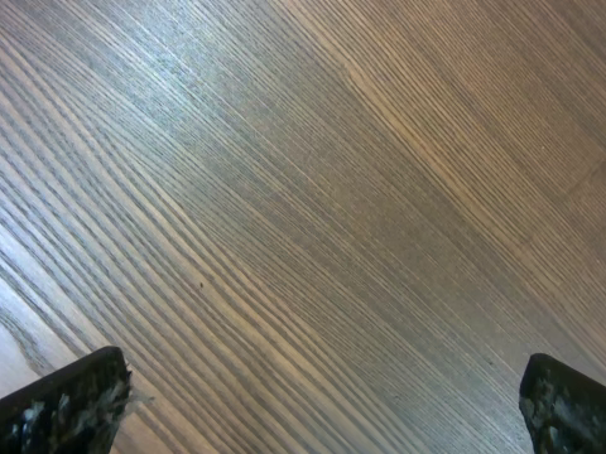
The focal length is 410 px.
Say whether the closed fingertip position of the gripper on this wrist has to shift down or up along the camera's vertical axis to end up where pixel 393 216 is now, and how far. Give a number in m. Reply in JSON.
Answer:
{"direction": "up", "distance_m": 0.041}

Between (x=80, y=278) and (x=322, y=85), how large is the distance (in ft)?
0.58

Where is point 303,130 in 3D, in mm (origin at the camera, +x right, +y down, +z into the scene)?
(1, -58, 245)

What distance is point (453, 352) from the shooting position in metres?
0.26

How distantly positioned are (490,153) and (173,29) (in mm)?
206

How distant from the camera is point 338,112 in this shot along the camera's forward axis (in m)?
0.25

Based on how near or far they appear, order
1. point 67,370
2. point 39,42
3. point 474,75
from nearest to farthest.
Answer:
point 67,370, point 39,42, point 474,75

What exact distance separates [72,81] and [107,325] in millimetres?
138

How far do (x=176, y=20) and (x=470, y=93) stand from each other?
0.18 metres

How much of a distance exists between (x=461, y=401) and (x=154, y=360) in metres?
0.19

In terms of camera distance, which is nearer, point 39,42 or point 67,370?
point 67,370

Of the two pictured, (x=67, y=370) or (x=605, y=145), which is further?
(x=605, y=145)

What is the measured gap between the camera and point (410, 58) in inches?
9.83

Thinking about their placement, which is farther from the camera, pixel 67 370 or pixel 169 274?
pixel 169 274

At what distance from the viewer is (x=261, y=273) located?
246mm

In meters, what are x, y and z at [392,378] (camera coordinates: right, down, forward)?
(0.057, 0.096, 0.255)

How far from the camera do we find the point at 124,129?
0.775ft

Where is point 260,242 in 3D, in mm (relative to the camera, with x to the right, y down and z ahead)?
(-25, 9, 245)

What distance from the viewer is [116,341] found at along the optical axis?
0.788ft

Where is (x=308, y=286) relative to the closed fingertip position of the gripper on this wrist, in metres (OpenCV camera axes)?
(-0.001, 0.002, 0.154)

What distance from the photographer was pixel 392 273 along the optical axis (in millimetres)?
253

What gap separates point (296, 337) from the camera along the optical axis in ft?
0.82

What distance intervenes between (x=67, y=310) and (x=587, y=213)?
33.1 centimetres

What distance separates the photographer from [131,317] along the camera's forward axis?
9.47 inches

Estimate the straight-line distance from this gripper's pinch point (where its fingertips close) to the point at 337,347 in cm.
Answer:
16.2

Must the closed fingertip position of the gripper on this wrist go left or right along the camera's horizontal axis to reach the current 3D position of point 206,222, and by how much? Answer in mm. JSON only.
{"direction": "left", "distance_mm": 61}

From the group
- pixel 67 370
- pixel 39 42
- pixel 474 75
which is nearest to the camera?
pixel 67 370
